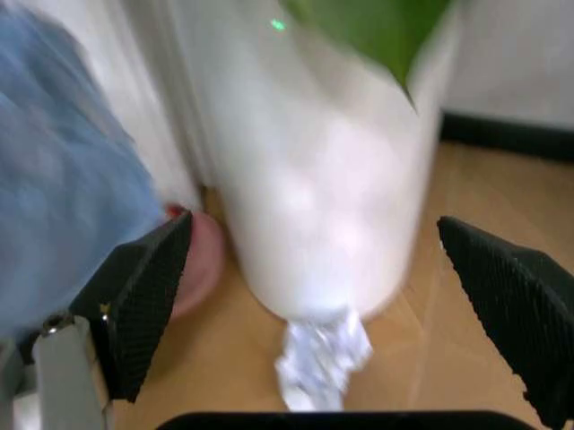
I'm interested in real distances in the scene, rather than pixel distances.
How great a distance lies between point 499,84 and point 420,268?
0.39 meters

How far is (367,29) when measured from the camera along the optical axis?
14.6cm

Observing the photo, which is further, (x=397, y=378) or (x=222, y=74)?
(x=397, y=378)

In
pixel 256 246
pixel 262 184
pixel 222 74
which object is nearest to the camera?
pixel 222 74

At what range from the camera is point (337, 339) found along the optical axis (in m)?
0.40

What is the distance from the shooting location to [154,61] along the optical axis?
20.66 inches

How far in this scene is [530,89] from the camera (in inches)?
23.62

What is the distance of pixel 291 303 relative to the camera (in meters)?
0.43

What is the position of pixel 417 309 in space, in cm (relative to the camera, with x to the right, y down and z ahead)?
(21.4, 11.2, 46.1)

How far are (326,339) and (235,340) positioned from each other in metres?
0.16

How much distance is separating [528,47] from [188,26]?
2.190 feet

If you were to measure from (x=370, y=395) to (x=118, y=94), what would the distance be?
21.74 inches

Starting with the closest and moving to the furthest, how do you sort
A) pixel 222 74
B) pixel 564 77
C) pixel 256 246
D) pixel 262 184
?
pixel 222 74 < pixel 262 184 < pixel 256 246 < pixel 564 77

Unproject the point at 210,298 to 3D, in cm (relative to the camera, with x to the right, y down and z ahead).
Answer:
(-13.7, 11.4, 53.2)

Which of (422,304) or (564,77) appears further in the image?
(564,77)

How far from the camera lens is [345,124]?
277 millimetres

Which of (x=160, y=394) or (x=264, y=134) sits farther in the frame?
(x=160, y=394)

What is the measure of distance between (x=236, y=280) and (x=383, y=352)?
27.3 cm

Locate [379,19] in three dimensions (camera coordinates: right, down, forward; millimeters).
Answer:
(47, -73, 142)

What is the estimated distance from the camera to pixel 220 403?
423mm

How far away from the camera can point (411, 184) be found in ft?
1.21

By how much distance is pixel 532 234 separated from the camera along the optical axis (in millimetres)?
509

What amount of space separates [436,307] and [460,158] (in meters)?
0.32
